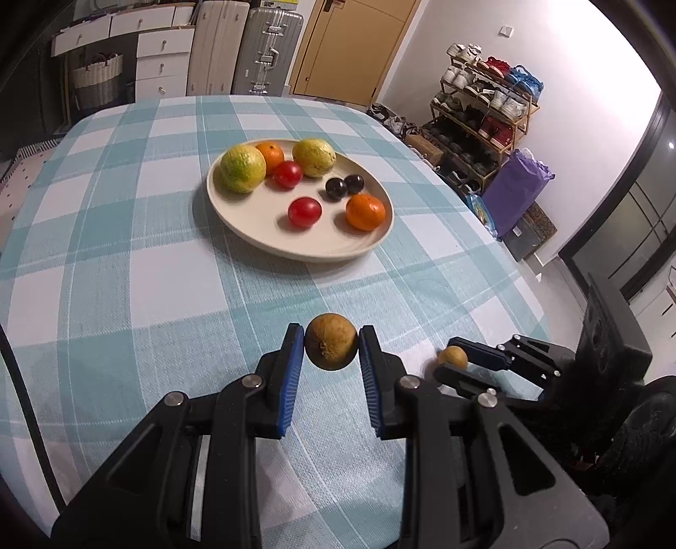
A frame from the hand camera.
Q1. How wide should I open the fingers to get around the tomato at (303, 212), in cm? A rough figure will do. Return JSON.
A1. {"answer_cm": 3}

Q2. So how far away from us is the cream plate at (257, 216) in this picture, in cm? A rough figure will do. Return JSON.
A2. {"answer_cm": 24}

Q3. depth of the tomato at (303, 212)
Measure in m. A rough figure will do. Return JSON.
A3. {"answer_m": 0.23}

